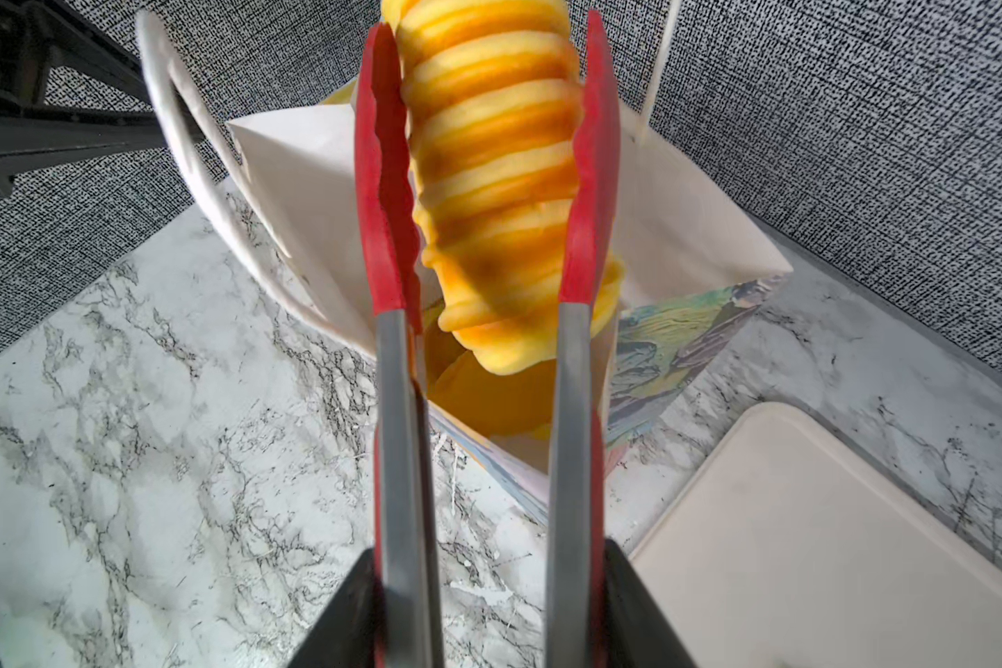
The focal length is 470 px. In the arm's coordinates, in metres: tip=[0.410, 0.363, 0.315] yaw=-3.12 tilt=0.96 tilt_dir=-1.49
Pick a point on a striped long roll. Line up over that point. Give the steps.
Striped long roll: at (471, 1)
Going straight down, the gripper lands at: (518, 578)
Offset right in the image ≈ 0.000 m
Offset up in the image ≈ 0.118 m
Image right, in the arm's axes = (cos(yaw), sin(yaw)) = (cos(-3.12), sin(-3.12)) = (-1.000, -0.022)
Image up, in the arm's axes = (-sin(yaw), cos(yaw)) = (0.022, -1.000)
Move = offset right * image right + offset up * image up = 0.000 * (-1.000, -0.022) + 0.118 * (0.022, -1.000) = (0.003, -0.118) m
Goal = tip + move = (0.410, 0.363) + (0.003, -0.118) = (0.413, 0.245) m
Length of the move = sqrt(0.003^2 + (-0.118)^2) = 0.118 m
Lined up already (within 0.02 m)? 0.118 >= 0.02, so no
